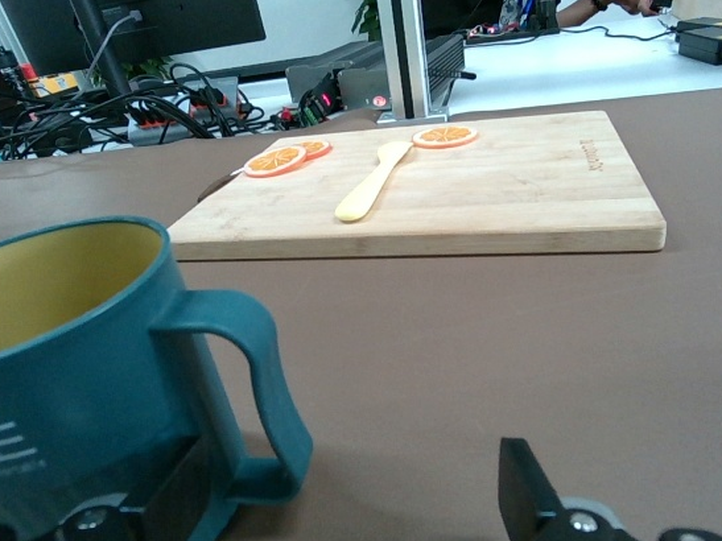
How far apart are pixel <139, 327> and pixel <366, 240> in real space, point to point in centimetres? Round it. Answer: ~20 cm
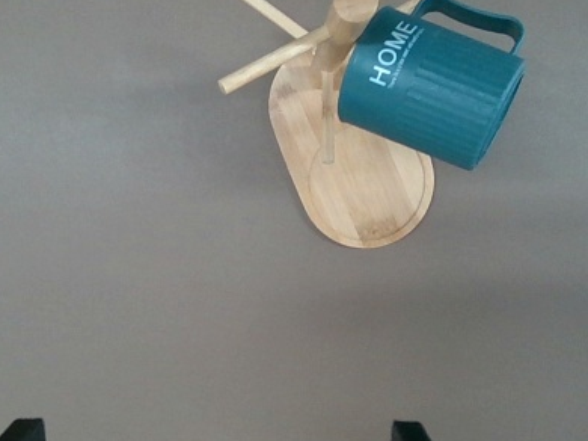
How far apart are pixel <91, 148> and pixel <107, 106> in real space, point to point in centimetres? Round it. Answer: ~5 cm
